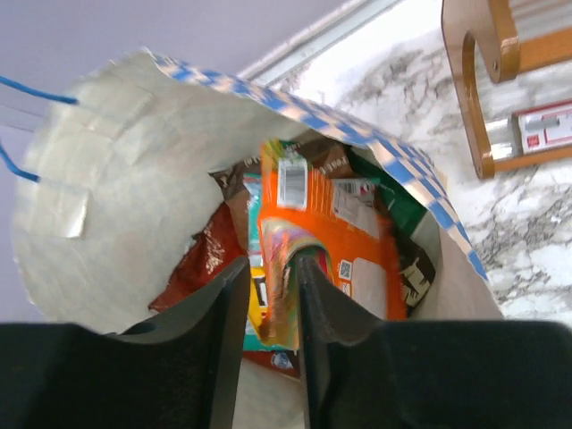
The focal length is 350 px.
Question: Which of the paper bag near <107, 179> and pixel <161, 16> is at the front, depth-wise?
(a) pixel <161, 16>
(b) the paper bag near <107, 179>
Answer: (b) the paper bag near <107, 179>

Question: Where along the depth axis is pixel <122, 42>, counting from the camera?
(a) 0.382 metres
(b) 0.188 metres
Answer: (a) 0.382 metres

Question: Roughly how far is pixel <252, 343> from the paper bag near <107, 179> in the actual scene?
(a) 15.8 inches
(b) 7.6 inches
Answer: (b) 7.6 inches

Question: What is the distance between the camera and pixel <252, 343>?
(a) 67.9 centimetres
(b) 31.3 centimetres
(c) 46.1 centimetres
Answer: (b) 31.3 centimetres

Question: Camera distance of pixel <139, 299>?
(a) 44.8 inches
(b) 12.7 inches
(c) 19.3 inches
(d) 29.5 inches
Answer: (b) 12.7 inches

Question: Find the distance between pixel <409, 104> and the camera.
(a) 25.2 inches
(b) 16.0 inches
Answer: (b) 16.0 inches

